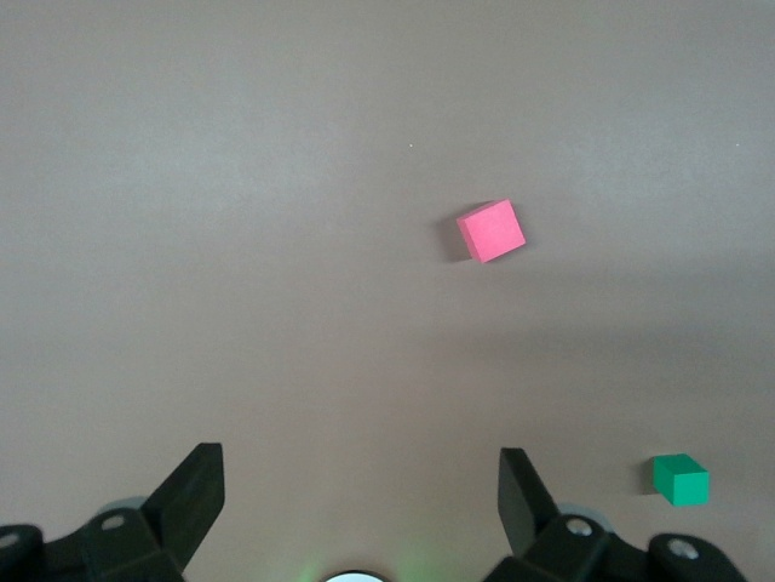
Q: If this photo were flipped vertically, which side of the pink cube at <491, 229> would the green cube at <682, 479> appear on, right or left?
A: right
Q: Which edge should a side-to-side scan start from, right or left, if the green cube at <682, 479> is meant to come ahead of the pink cube at <491, 229>?
A: right
Q: Ranking the objects by how close they appear to the image's bottom edge, closest first, does the green cube at <682, 479> rank above the pink cube at <491, 229>?
A: yes
